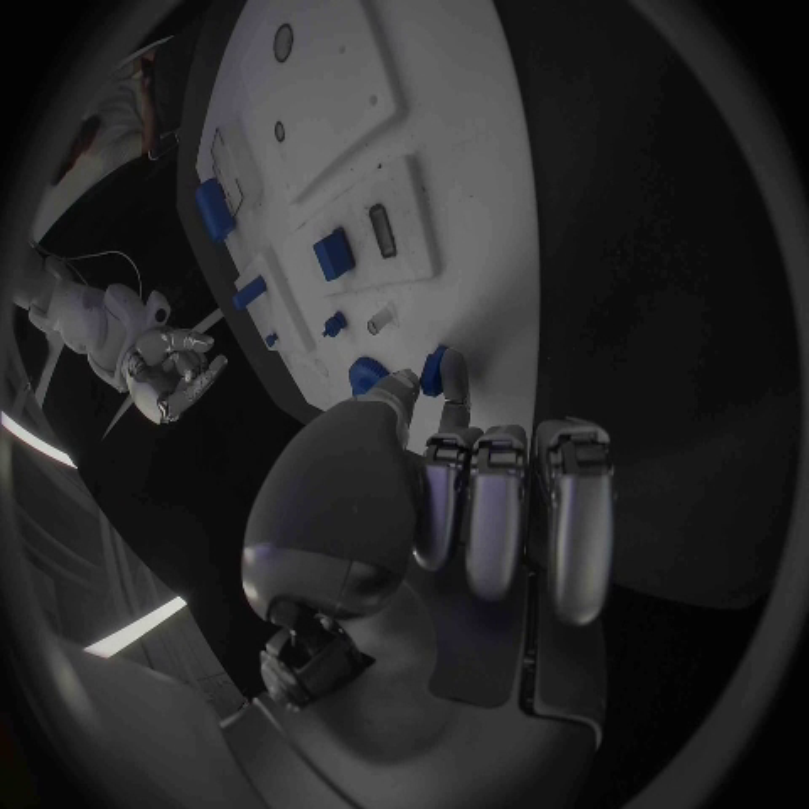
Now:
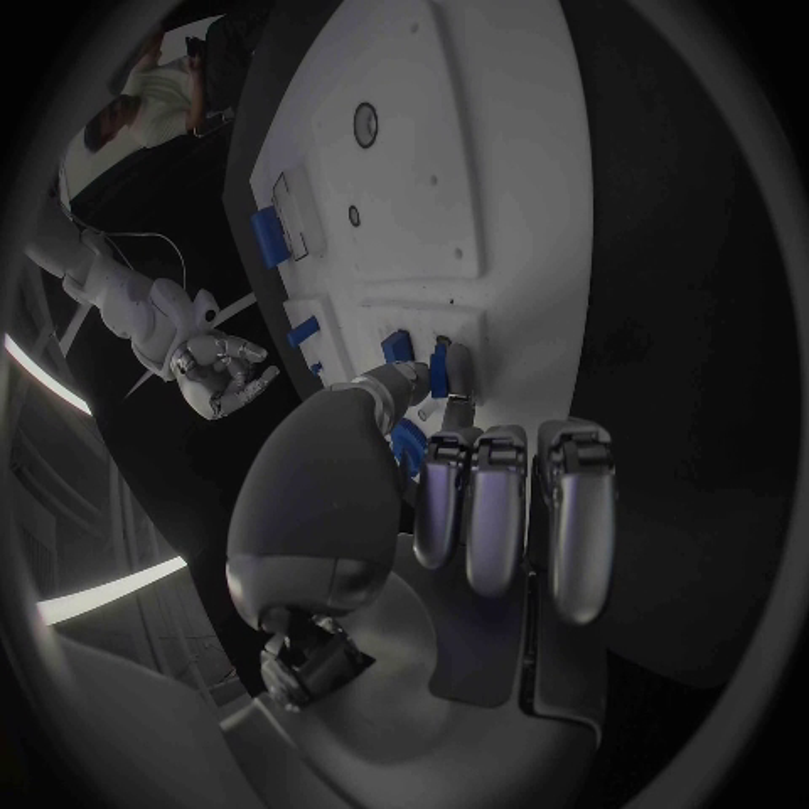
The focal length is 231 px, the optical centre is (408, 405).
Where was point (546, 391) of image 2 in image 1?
[503, 222]
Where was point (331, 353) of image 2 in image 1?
[282, 314]
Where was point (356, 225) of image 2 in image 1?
[282, 139]
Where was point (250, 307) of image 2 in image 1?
[218, 322]
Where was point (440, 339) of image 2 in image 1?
[372, 211]
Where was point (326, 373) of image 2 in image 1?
[281, 342]
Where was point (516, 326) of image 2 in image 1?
[449, 155]
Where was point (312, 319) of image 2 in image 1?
[259, 279]
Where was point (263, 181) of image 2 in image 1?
[206, 158]
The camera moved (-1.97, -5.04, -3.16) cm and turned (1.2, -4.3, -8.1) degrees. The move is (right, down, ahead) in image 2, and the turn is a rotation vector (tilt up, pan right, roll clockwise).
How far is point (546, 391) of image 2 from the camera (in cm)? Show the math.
Same point in image 1: (503, 222)
Lens distortion: too large to triangulate
Estimated depth ≈ 11.4 cm
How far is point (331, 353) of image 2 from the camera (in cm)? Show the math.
Same point in image 1: (282, 314)
Lens distortion: too large to triangulate
Estimated depth ≈ 28.6 cm
